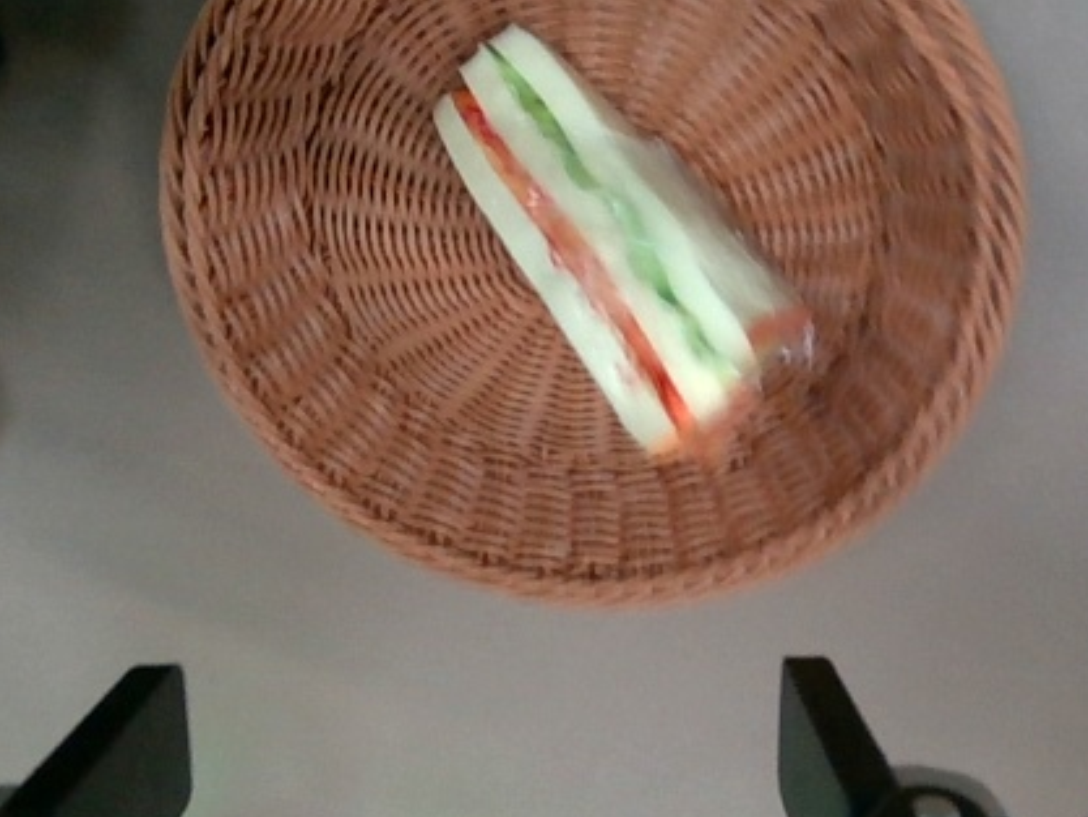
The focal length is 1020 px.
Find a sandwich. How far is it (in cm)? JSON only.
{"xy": [653, 288], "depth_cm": 28.1}
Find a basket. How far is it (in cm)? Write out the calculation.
Location: (739, 1)
Opposite edges: (174, 93), (1011, 302)
Span in the image = √((1011 - 174)² + (302 - 93)²) = 863 px
Physical span ≈ 28.5 cm
Depth = focal length × physical span / span in the image = 1020 × 28.5 / 863 = 33.7 cm
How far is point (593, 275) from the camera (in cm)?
29.0
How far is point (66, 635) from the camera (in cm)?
51.8
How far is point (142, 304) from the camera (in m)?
0.43
